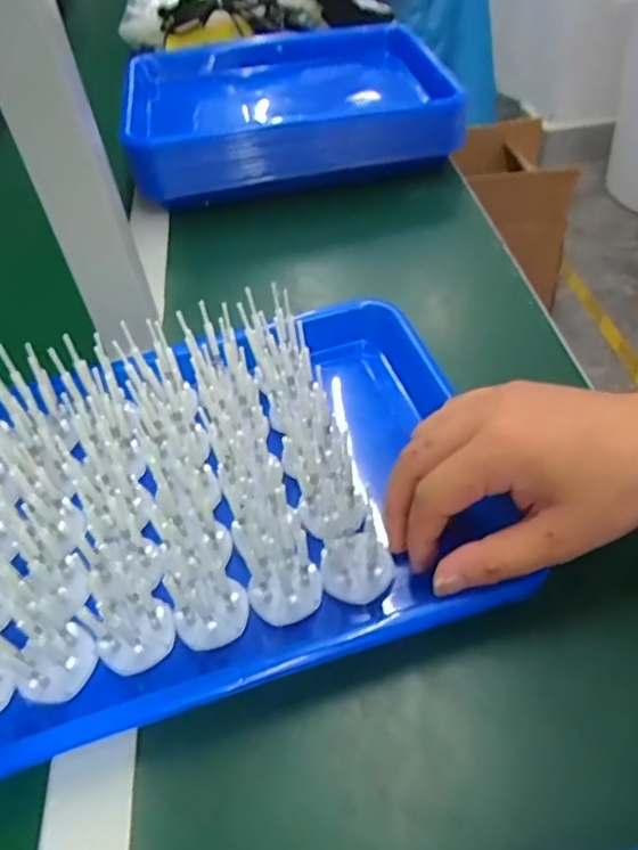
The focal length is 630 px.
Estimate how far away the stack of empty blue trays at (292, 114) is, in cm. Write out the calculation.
Edge pixels: (119, 138), (463, 88)
Actual size ≈ 37.5 cm
Size in pixels = √((463 − 119)² + (138 − 88)²) = 348 px
Distance = focal length × actual size ÷ size in pixels = 630 × 37.5 ÷ 348 = 67.9 cm
